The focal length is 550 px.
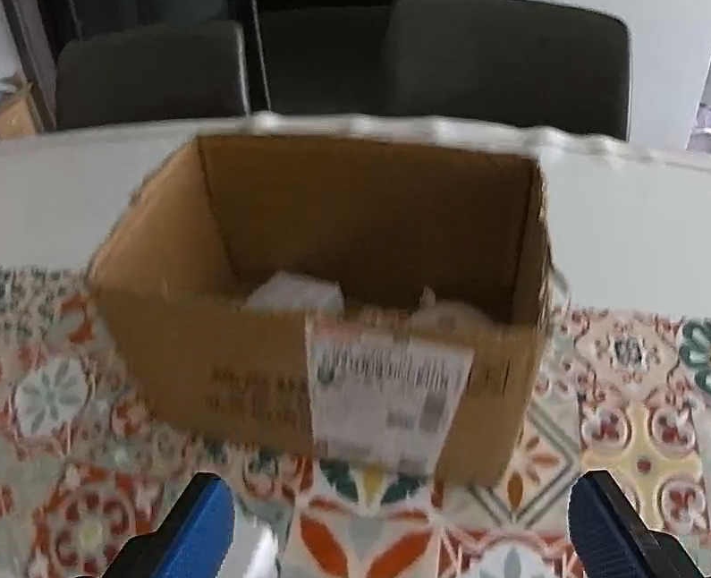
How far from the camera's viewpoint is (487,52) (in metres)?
0.742

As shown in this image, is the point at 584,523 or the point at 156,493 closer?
the point at 584,523

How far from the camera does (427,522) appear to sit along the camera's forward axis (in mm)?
312

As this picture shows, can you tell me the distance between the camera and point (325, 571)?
29.5 centimetres

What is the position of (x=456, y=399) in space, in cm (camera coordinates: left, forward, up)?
(-4.8, 25.4, -5.2)

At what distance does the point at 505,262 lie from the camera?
37.0 cm

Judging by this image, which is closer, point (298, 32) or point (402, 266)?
point (402, 266)

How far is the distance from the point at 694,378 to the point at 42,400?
52.6cm

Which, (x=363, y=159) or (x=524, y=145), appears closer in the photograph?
(x=363, y=159)

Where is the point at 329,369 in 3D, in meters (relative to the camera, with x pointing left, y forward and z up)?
(0.012, 0.261, -0.038)

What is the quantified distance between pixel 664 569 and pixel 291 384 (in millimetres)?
225

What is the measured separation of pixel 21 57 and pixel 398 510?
6.527 feet

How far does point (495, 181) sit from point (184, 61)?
58.2 centimetres

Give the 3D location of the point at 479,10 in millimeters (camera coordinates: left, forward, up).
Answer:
(-173, 724, 414)

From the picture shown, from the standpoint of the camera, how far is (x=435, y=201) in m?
0.351

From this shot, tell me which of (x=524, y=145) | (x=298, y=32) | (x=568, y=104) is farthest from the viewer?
(x=298, y=32)

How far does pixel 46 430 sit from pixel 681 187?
676 mm

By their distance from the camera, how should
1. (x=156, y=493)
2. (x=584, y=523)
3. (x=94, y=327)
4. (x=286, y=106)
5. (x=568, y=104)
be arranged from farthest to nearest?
(x=286, y=106)
(x=568, y=104)
(x=94, y=327)
(x=156, y=493)
(x=584, y=523)

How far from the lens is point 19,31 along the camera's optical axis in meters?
1.485

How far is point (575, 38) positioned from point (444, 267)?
0.534 meters

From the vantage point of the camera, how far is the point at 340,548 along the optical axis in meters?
0.305

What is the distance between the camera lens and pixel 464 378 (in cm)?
24.0

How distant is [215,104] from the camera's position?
73.5cm
